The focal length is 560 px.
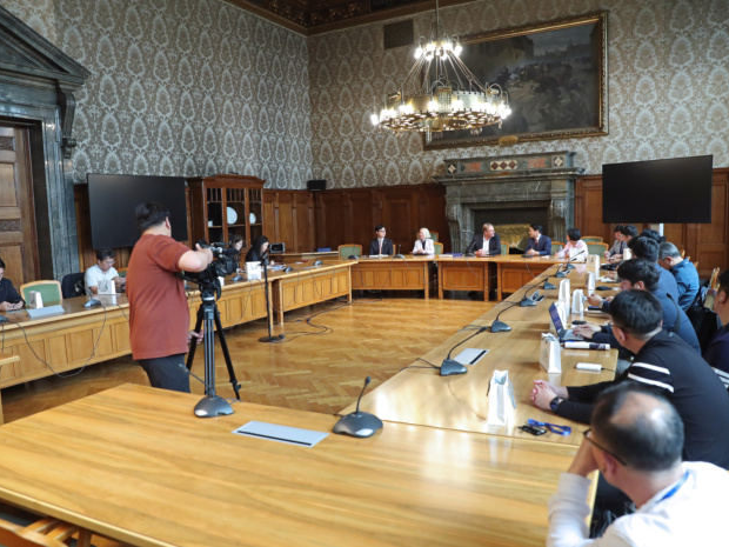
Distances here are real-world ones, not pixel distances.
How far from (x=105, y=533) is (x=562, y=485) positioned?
40.6 inches

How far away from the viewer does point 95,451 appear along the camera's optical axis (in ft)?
5.69

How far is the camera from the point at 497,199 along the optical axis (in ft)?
33.8

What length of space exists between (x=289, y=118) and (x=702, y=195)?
24.6ft

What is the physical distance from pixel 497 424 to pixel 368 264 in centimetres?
710

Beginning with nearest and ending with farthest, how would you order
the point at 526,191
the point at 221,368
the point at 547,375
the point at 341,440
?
the point at 341,440, the point at 547,375, the point at 221,368, the point at 526,191

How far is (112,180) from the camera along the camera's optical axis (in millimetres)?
7449

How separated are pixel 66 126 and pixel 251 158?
389 centimetres

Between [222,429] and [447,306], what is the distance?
6.55 meters

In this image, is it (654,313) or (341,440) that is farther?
(654,313)

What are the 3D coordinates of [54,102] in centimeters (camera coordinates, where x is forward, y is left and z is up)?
(672, 374, 206)

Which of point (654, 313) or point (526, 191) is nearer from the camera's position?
point (654, 313)

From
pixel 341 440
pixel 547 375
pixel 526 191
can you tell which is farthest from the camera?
pixel 526 191

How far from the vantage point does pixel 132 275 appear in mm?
2863

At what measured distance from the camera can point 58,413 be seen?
6.87 ft

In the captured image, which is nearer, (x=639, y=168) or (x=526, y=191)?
(x=639, y=168)

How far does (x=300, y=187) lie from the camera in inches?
473

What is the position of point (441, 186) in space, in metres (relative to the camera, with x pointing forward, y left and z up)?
(11.06, -1.50, 1.70)

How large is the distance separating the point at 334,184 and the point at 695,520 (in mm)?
11468

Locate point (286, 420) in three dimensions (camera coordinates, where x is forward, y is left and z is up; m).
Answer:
(1.98, 0.28, -0.52)

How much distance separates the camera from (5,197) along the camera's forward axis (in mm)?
6636

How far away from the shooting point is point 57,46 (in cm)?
698

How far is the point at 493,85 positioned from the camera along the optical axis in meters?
10.4
